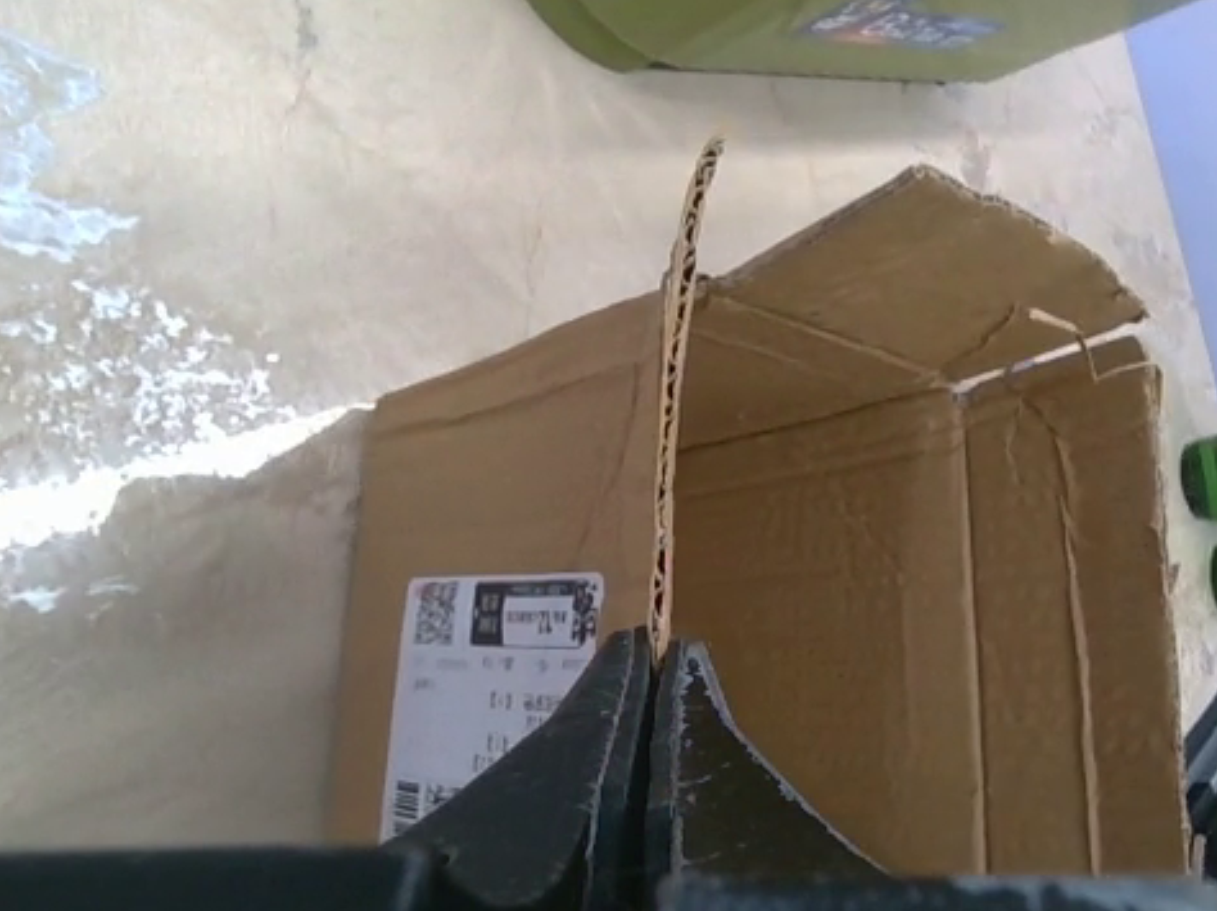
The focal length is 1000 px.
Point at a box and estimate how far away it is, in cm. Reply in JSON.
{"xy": [905, 445], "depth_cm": 28.1}
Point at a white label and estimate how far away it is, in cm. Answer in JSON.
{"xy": [494, 645], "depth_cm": 20.4}
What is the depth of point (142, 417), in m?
0.262
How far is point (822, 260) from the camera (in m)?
0.212
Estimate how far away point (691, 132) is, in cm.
42.1
